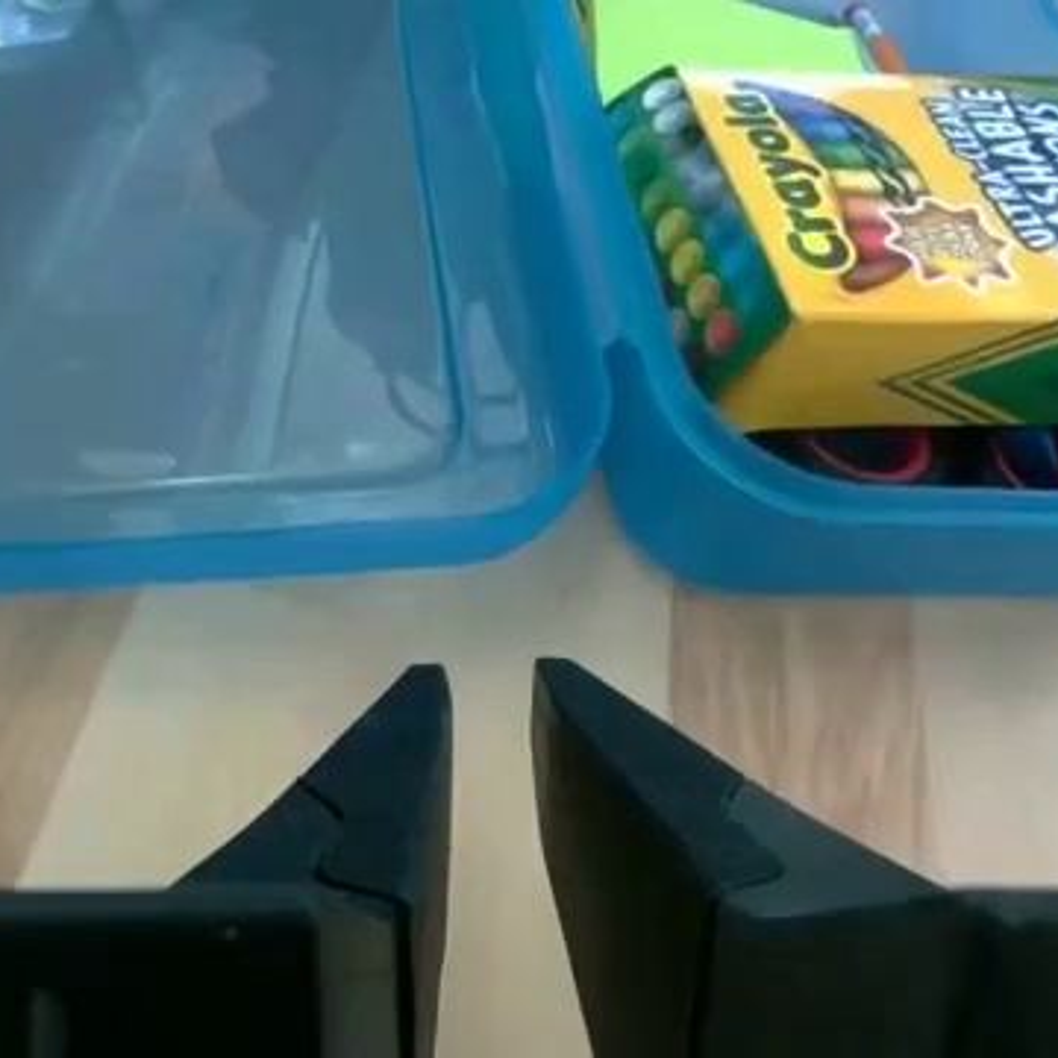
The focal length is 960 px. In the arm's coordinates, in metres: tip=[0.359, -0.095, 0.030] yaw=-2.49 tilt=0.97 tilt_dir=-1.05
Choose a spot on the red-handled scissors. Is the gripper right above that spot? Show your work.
Red-handled scissors: at (921, 459)
Spot straight below the gripper: (426, 802)
Offset right in the image ≈ 0.089 m
Offset up in the image ≈ 0.063 m
Image right, in the arm's axes = (cos(yaw), sin(yaw)) = (cos(-2.49), sin(-2.49)) = (-0.795, -0.606)
Image up, in the arm's axes = (-sin(yaw), cos(yaw)) = (0.606, -0.795)
Move = offset right × image right + offset up × image up = 0.089 × (-0.795, -0.606) + 0.063 × (0.606, -0.795) = (-0.033, -0.104) m
New position = tip + move = (0.359, -0.095) + (-0.033, -0.104) = (0.326, -0.199) m
Length of the move = √((-0.033)² + (-0.104)²) = 0.109 m
Lined up (within 0.02 m)? 0.109 ≥ 0.02, so no
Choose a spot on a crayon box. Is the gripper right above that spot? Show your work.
Crayon box: at (936, 216)
Spot straight below the gripper: (426, 802)
Offset right in the image ≈ 0.075 m
Offset up in the image ≈ 0.084 m
Image right, in the arm's axes = (cos(yaw), sin(yaw)) = (cos(-2.49), sin(-2.49)) = (-0.795, -0.606)
Image up, in the arm's axes = (-sin(yaw), cos(yaw)) = (0.606, -0.795)
Move = offset right × image right + offset up × image up = 0.075 × (-0.795, -0.606) + 0.084 × (0.606, -0.795) = (-0.009, -0.112) m
New position = tip + move = (0.359, -0.095) + (-0.009, -0.112) = (0.350, -0.207) m
Length of the move = √((-0.009)² + (-0.112)²) = 0.112 m
Lined up (within 0.02 m)? 0.112 ≥ 0.02, so no
